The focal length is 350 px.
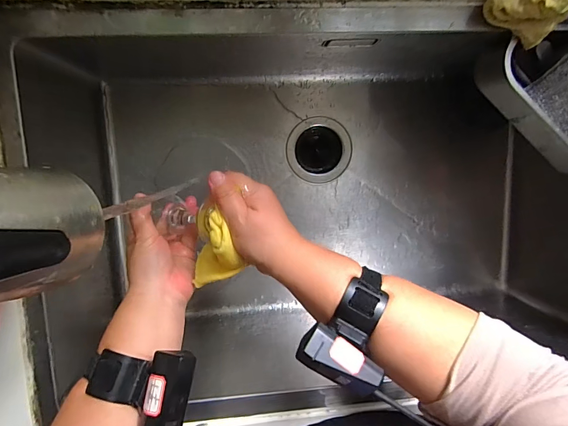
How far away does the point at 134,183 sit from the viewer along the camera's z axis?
55.4 centimetres

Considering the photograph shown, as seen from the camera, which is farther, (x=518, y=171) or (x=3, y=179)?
(x=518, y=171)

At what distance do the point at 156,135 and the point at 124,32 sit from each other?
9.03 inches

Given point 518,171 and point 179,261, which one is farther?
point 518,171

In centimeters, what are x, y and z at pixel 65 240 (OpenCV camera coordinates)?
(-8.0, 1.0, 12.9)

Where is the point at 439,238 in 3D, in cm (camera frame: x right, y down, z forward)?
(27.7, 4.3, 64.1)

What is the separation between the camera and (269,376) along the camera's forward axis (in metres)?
0.469

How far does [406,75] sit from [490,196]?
0.871 ft

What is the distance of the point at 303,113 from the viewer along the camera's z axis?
0.573 m

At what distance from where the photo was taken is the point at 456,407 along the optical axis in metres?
0.296

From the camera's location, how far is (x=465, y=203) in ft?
2.231

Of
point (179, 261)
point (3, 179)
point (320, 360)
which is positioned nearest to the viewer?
point (3, 179)

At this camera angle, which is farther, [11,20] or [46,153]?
[46,153]

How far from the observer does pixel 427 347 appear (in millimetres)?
299

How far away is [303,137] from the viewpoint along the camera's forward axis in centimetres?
62.6

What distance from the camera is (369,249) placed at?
0.626m

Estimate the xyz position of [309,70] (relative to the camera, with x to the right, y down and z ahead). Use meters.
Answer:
(0.040, -0.227, 0.551)

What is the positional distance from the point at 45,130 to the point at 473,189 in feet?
2.242

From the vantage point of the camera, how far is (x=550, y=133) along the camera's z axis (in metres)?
0.409

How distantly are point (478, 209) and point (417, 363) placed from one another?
459mm

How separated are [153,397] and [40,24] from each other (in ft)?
1.152

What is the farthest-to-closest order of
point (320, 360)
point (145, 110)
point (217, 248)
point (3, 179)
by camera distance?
point (145, 110) > point (217, 248) > point (320, 360) > point (3, 179)

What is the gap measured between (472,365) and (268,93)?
446mm
